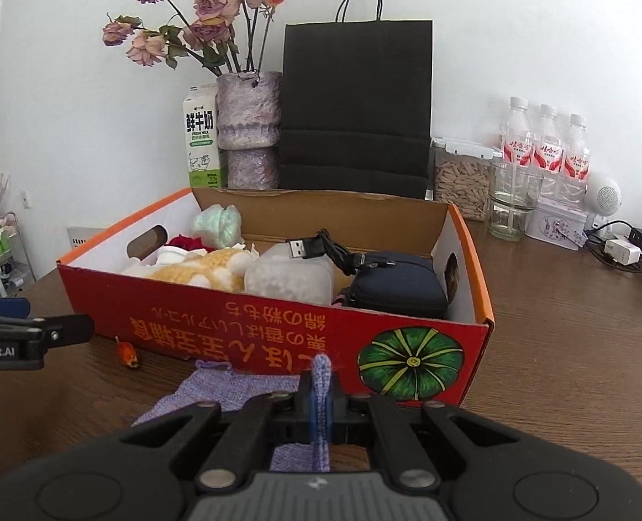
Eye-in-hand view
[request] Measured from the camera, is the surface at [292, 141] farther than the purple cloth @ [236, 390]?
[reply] Yes.
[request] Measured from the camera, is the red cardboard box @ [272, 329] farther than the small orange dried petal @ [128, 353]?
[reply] No.
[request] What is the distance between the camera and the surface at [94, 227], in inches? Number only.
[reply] 39.0
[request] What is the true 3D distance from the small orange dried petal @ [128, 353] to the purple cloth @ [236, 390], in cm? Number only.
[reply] 9.7
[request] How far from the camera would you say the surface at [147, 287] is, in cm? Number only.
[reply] 20.0
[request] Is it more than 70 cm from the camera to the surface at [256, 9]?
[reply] No.
